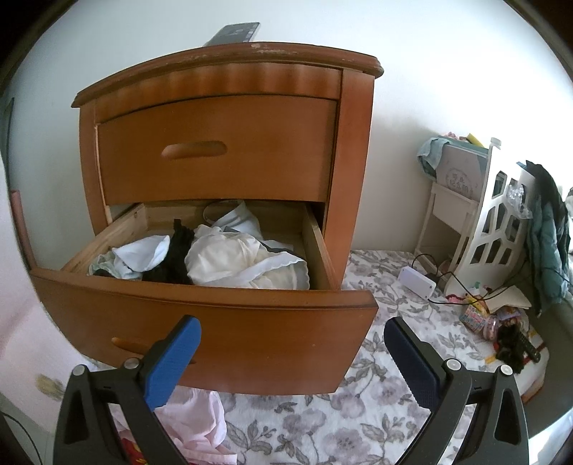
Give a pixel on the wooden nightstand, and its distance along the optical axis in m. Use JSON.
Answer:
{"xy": [221, 93], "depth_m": 0.221}

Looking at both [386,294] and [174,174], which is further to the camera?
[386,294]

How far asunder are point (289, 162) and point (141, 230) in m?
0.348

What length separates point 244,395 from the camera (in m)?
0.304

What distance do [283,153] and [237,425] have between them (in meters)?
0.407

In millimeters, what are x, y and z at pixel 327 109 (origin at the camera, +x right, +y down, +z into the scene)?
(49, -186, 242)

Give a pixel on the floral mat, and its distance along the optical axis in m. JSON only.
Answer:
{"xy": [322, 425], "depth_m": 0.264}

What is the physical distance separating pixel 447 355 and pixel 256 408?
0.419 m

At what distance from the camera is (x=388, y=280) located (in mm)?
606

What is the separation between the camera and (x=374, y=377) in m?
0.340

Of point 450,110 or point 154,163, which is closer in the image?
point 154,163

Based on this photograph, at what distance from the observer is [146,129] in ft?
0.762

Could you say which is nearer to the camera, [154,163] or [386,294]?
[154,163]

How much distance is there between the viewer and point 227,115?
0.786 ft

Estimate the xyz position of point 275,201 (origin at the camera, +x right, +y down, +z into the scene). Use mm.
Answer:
(-28, -97, 412)

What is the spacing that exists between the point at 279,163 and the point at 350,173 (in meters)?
0.097

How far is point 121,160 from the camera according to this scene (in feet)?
0.817

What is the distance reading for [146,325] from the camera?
0.474ft

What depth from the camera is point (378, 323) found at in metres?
0.460

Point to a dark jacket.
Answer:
[547, 235]

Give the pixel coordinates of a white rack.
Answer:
(497, 221)
